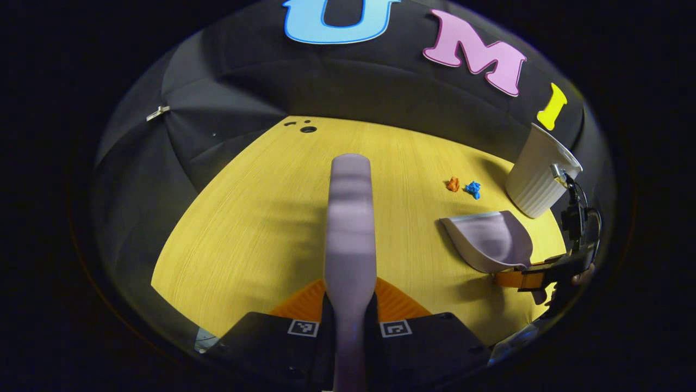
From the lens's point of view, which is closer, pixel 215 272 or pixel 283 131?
pixel 215 272

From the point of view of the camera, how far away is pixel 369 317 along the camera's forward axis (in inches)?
3.10

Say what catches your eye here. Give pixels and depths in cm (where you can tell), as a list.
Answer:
- desktop (255, 218): 26.7 cm
- dustpan (492, 239)
- broom (350, 228): 11.9 cm

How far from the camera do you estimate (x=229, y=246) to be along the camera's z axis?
22.2cm

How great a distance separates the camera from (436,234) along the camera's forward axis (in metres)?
0.273

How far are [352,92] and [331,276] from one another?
0.579 metres

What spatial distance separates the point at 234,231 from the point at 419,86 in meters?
0.633

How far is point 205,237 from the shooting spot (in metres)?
0.222

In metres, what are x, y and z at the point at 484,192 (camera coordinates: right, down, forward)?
(0.381, -0.021, 0.373)

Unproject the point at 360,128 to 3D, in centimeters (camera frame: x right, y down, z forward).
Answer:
(4.5, -27.4, 54.9)

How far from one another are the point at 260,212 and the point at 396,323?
0.281 meters

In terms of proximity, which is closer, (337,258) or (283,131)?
(337,258)

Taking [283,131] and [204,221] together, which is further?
[283,131]

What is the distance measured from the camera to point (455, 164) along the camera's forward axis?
17.72 inches

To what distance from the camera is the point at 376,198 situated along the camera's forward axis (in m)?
0.327

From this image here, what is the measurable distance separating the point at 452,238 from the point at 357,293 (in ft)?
0.797

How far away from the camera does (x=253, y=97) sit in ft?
1.517

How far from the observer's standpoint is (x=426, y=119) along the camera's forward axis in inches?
19.96
